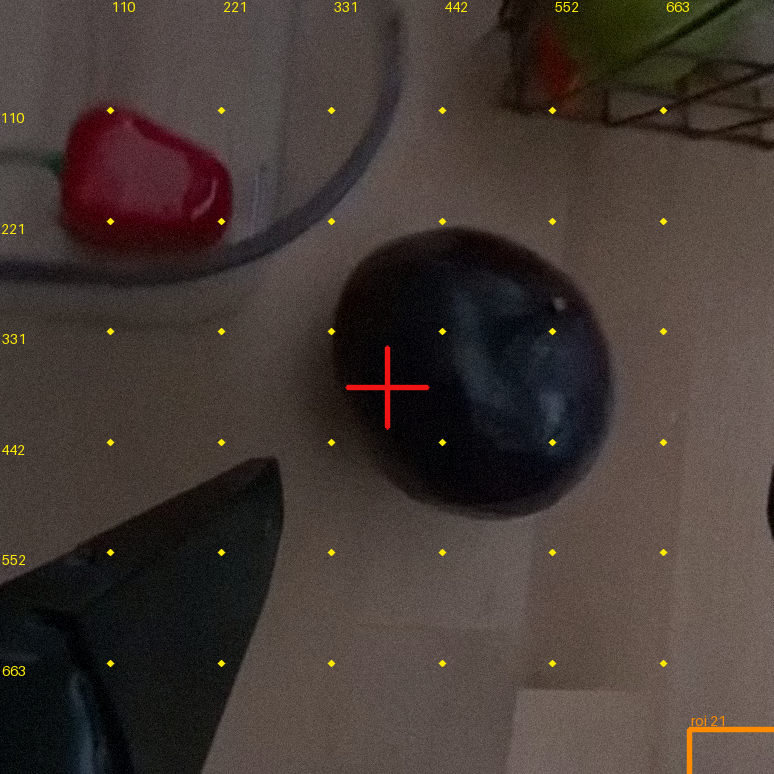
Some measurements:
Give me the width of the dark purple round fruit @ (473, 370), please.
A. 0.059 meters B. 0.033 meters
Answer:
A. 0.059 meters
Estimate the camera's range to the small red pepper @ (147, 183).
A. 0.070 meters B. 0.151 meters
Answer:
B. 0.151 meters
